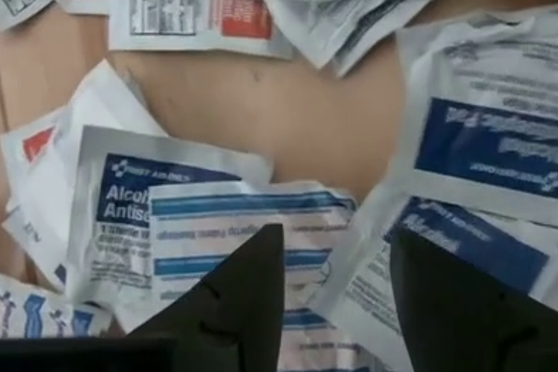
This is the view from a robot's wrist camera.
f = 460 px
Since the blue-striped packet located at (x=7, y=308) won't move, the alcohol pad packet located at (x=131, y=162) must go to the left in the image to meet it.
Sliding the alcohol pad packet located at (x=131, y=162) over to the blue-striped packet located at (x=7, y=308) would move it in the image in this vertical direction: down.
